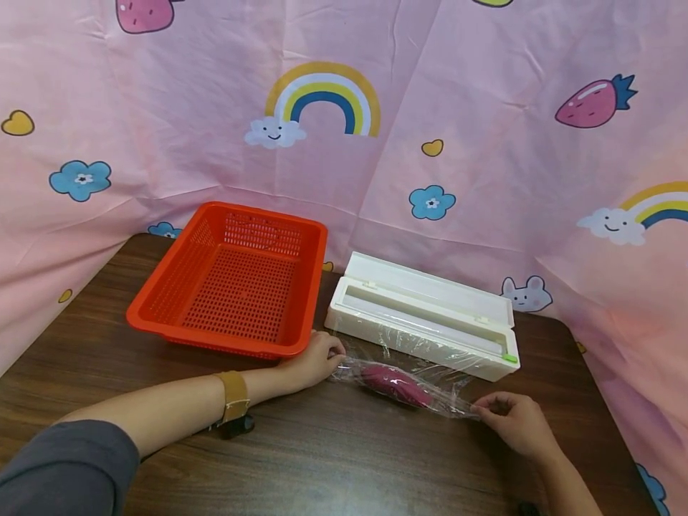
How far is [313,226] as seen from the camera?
729 mm

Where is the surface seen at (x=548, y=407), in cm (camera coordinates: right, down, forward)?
(40.0, 32.6, 70.5)

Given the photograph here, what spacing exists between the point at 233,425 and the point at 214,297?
275 millimetres

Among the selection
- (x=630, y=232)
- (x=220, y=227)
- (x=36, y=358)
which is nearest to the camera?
(x=36, y=358)

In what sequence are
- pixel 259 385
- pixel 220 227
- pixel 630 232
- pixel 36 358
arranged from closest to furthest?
1. pixel 259 385
2. pixel 36 358
3. pixel 630 232
4. pixel 220 227

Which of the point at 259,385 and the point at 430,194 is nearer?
the point at 259,385

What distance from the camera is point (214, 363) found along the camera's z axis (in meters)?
0.57

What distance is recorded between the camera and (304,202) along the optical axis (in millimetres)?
700

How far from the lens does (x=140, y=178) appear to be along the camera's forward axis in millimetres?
562

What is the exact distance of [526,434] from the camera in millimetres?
495

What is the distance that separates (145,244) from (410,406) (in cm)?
63.8

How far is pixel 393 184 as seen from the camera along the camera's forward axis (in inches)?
24.70

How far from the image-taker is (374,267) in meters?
0.69

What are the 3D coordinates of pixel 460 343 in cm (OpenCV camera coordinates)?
(20.1, 16.6, 61.5)

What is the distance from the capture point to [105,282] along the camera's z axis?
2.035 ft

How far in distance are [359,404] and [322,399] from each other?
2.47 inches

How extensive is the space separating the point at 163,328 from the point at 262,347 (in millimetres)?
143

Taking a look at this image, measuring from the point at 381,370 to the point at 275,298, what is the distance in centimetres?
25.6

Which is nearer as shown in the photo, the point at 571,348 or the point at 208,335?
the point at 208,335

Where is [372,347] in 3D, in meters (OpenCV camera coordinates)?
(0.050, 0.176, 0.618)

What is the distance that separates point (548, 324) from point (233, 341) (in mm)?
722

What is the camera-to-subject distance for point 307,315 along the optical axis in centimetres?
54.5

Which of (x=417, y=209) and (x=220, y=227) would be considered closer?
(x=417, y=209)
